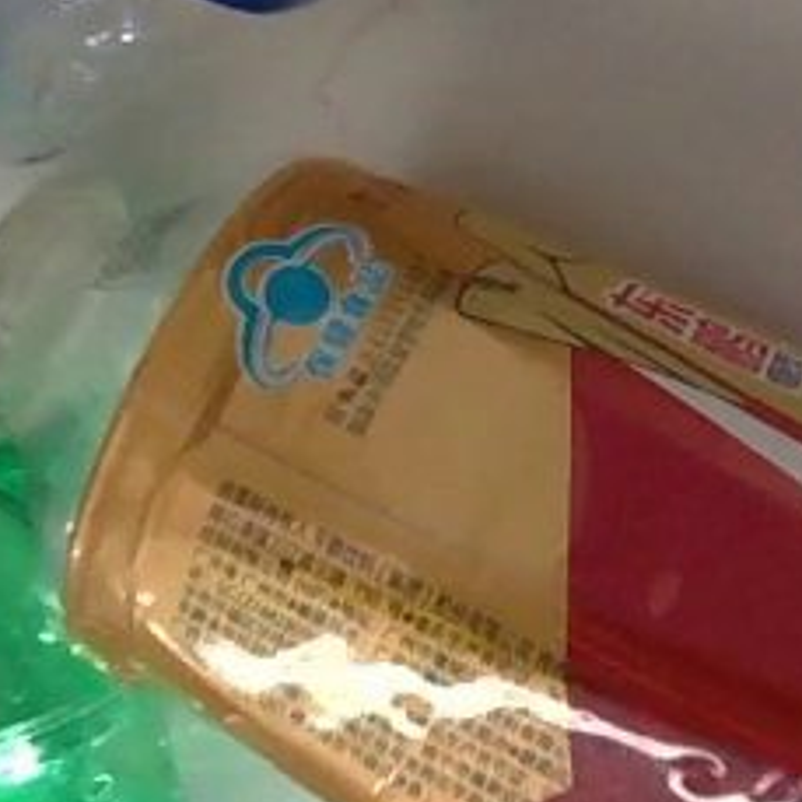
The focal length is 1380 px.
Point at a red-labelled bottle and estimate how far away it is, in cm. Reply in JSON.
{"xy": [684, 698], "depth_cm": 10.4}
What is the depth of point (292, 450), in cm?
11.4
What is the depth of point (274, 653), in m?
0.117
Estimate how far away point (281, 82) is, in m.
0.161
